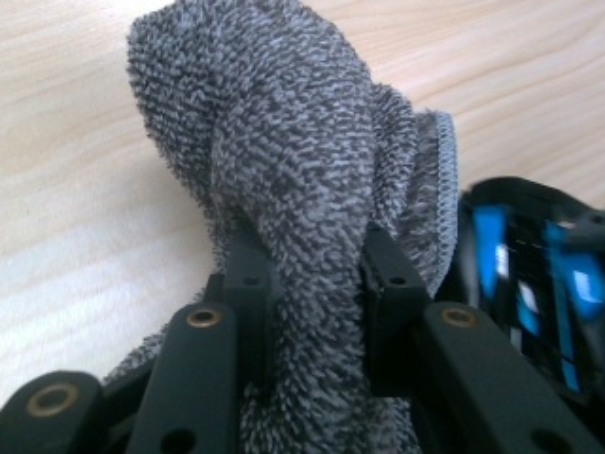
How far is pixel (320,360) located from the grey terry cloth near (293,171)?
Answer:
3.4 cm
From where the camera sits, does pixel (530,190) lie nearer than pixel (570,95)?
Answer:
yes
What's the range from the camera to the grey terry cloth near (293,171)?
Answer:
7.5 cm
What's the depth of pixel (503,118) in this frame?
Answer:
20.8 cm
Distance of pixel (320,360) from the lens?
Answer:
7.2 cm
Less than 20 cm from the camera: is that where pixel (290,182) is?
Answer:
yes
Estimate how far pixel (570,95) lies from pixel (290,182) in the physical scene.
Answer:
21.9 cm
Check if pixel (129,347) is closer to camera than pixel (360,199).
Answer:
no
